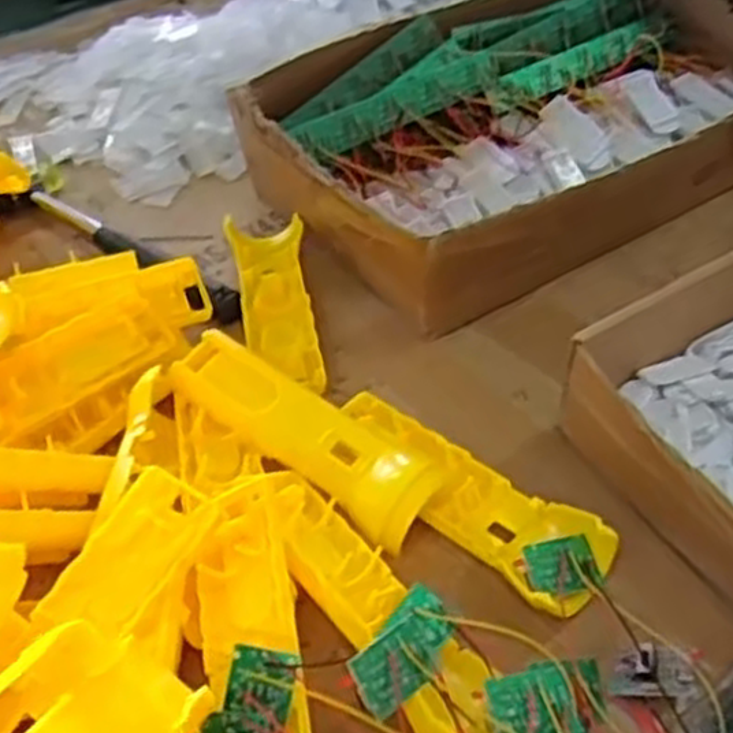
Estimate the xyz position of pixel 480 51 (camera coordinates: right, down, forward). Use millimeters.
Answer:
(85, -235, 714)

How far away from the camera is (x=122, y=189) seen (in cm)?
72.9

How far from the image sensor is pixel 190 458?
507 mm

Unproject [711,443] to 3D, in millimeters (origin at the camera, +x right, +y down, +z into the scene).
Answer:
(172, 38, 480)

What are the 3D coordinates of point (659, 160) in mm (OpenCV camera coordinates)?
(182, -128, 592)

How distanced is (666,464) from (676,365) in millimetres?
108

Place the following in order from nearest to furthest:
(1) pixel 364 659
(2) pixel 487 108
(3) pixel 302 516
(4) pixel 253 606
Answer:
(1) pixel 364 659, (4) pixel 253 606, (3) pixel 302 516, (2) pixel 487 108

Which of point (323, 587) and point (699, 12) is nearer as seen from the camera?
point (323, 587)

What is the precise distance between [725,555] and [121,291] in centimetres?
35.9

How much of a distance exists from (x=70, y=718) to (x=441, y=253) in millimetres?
390

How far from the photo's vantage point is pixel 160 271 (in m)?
0.59

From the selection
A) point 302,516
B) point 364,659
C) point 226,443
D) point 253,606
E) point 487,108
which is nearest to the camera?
point 364,659

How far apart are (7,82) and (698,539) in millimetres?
702

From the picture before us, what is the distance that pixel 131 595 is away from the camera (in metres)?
0.39

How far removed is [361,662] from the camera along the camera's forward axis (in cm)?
38.1

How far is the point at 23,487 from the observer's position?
45.7cm

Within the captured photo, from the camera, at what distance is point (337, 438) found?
1.612ft

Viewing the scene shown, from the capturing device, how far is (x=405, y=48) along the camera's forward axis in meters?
0.71

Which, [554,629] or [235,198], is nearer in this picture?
[554,629]

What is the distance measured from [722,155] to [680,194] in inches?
1.43

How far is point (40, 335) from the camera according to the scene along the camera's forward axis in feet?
1.74

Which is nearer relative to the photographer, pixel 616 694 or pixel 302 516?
pixel 616 694

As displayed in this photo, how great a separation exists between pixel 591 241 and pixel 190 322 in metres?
0.25
